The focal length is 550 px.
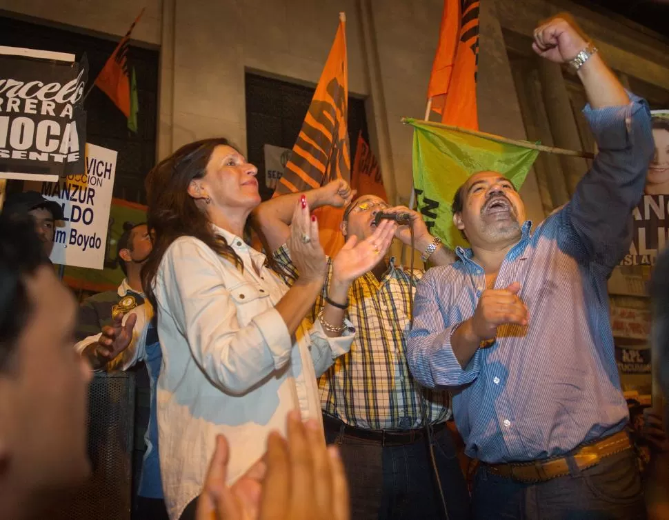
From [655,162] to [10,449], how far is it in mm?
4241

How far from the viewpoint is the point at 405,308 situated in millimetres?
2936

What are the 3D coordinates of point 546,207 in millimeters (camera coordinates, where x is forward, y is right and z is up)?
(8914, 3428, 842)

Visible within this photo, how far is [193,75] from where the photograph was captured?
6023mm

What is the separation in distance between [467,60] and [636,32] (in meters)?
8.88

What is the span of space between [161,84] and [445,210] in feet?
12.0

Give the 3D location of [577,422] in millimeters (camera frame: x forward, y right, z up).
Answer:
(1906, 840, -561)

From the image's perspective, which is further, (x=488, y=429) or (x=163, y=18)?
(x=163, y=18)

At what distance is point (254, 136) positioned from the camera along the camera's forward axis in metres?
6.50

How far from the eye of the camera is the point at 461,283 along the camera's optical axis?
2438 millimetres

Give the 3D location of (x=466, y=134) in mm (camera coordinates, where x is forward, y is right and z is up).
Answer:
(4023, 964, 918)

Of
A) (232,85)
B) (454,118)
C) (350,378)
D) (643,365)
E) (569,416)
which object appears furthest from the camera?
(643,365)

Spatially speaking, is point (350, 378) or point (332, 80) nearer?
point (350, 378)

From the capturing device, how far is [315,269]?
166cm

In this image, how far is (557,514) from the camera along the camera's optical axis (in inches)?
72.2

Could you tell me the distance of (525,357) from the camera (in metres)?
2.07

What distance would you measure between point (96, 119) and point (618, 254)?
17.8 ft

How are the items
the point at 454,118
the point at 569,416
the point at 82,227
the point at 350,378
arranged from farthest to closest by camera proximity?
the point at 454,118 → the point at 82,227 → the point at 350,378 → the point at 569,416

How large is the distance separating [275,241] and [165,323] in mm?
1414

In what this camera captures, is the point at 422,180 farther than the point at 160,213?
Yes

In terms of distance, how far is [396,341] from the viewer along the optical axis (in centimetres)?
279

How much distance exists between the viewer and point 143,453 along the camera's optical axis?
2.52 meters

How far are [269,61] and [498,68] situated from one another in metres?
3.67
